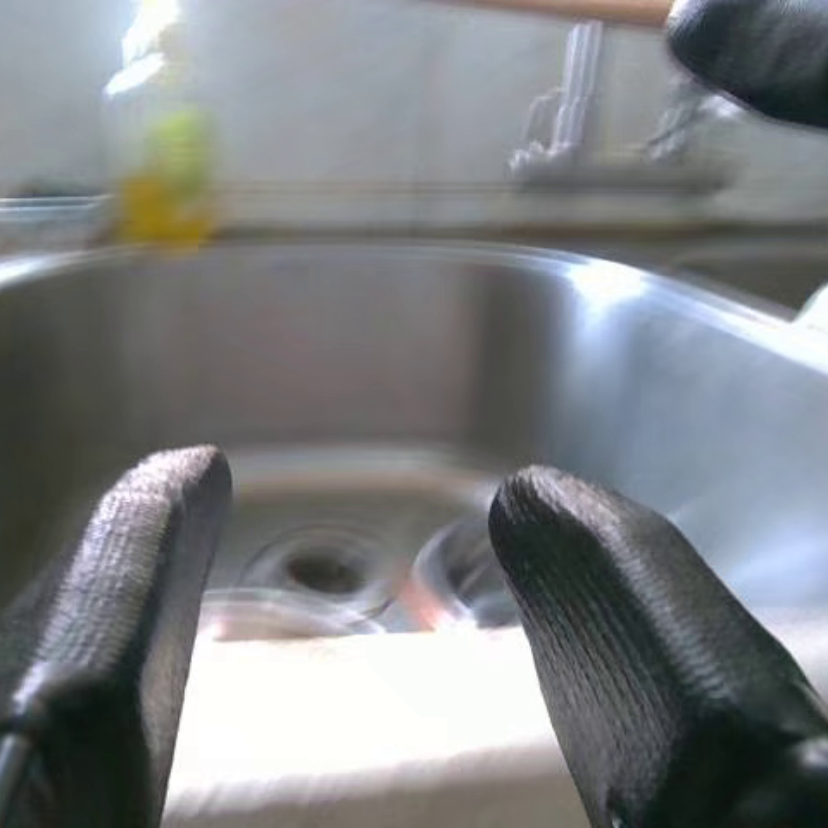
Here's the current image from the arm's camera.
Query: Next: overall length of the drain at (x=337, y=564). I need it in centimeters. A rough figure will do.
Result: Around 10 centimeters.
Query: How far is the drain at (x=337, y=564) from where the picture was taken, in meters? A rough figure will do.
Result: Around 0.52 meters.
